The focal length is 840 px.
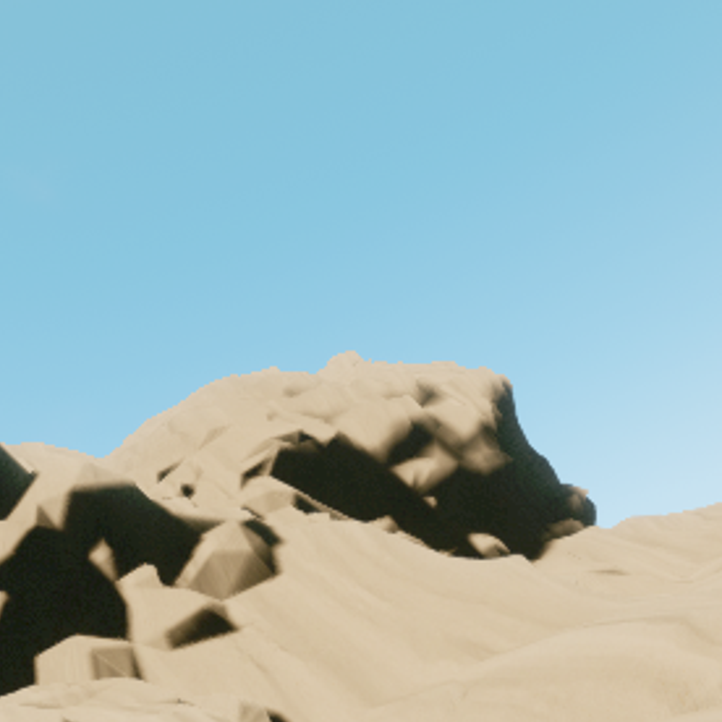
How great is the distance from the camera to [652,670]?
948cm

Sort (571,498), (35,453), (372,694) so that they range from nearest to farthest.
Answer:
1. (372,694)
2. (571,498)
3. (35,453)

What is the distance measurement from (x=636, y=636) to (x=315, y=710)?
13.7 ft

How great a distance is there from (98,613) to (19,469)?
3179 mm

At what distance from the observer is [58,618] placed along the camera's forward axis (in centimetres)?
1241

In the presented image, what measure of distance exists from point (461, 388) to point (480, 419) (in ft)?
5.92

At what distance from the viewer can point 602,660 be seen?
9.96 meters

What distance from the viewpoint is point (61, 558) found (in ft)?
42.4

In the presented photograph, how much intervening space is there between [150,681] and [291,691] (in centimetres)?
217

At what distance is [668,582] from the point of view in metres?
19.7

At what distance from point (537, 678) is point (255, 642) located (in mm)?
4281

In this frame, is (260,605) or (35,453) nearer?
(260,605)

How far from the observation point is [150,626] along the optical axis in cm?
1233

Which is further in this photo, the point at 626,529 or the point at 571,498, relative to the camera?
the point at 571,498

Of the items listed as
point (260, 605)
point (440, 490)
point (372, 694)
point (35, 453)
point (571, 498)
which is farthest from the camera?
point (35, 453)

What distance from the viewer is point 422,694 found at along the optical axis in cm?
1077

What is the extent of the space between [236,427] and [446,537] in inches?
224

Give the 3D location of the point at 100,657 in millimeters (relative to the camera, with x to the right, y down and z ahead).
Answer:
(-3840, 4420, 11445)

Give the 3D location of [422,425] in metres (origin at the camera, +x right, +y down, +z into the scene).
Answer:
(1.48, 1.92, 23.31)

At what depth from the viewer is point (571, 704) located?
963 cm

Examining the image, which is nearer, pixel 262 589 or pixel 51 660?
pixel 51 660

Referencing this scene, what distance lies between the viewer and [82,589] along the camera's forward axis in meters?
12.7

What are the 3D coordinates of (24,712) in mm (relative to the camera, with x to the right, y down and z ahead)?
(-3558, 3759, 8025)
